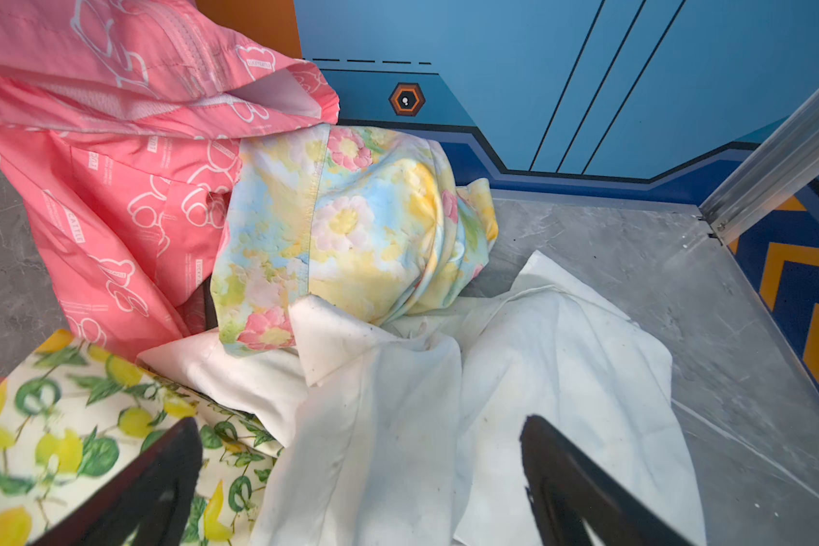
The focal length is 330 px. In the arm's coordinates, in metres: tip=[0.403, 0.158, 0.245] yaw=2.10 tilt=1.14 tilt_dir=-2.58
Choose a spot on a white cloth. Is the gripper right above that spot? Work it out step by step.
White cloth: pixel (534, 367)
Where the gripper would land: (365, 461)
Error right in the picture ≈ 0.113 m
Error up in the picture ≈ 0.058 m
Picture right, in the arm's axes = (cos(yaw), sin(yaw)) = (cos(2.10), sin(2.10)) = (-0.505, 0.863)
Picture up, in the arm's axes = (-sin(yaw), cos(yaw)) = (-0.863, -0.505)
Move = error right · picture right + error up · picture up = 0.113 · (-0.505, 0.863) + 0.058 · (-0.863, -0.505) = (-0.107, 0.068) m
Target = tip + move = (0.403, 0.158) + (-0.107, 0.068) = (0.296, 0.226) m
Distance to move = √((-0.107)² + 0.068²) = 0.127 m
Lined up (within 0.02 m)? 0.127 ≥ 0.02, so no
